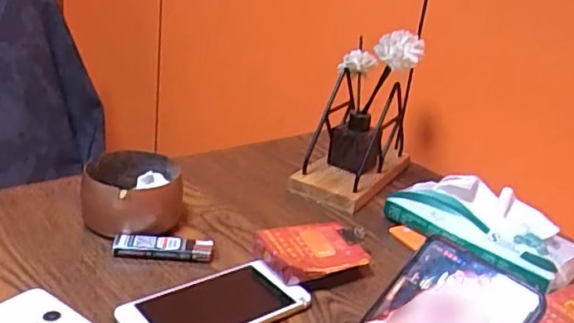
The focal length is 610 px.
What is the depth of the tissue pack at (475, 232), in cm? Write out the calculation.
Edge pixels: (388, 195), (557, 275)
Actual size ≈ 17.4 cm
Size in the image = sqrt((557 - 388)^2 + (275 - 195)^2) = 187 px
Depth = focal length * actual size / size in the image = 610 * 17.4 / 187 = 56.8 cm
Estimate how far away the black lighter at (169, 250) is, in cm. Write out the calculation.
Edge pixels: (112, 244), (213, 251)
Actual size ≈ 8.3 cm
Size in the image = sqrt((213 - 112)^2 + (251 - 244)^2) = 101 px
Depth = focal length * actual size / size in the image = 610 * 8.3 / 101 = 50.1 cm
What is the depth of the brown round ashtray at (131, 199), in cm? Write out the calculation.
Edge pixels: (80, 193), (183, 193)
Actual size ≈ 9.2 cm
Size in the image = 183 - 80 = 103 px
Depth = focal length * actual size / size in the image = 610 * 9.2 / 103 = 54.5 cm
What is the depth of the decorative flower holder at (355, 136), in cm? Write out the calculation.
Edge pixels: (410, 31), (333, 207)
Actual size ≈ 20.8 cm
Size in the image = sqrt((410 - 333)^2 + (207 - 31)^2) = 192 px
Depth = focal length * actual size / size in the image = 610 * 20.8 / 192 = 66.1 cm
